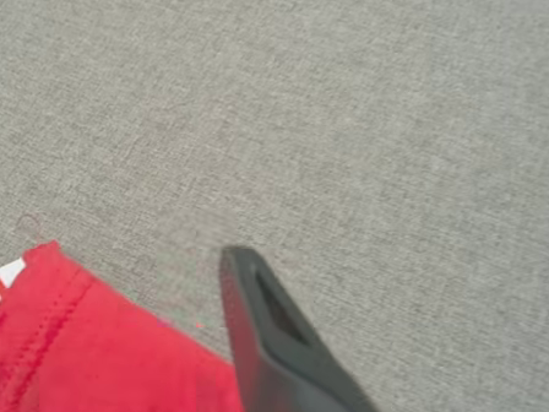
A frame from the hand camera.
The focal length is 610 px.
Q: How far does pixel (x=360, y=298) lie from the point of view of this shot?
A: approximately 0.215 metres
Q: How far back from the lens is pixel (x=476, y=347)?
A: approximately 0.212 metres
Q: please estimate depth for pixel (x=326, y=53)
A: approximately 0.263 metres
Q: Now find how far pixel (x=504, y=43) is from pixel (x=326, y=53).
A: approximately 0.068 metres
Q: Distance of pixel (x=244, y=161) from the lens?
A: approximately 0.234 metres
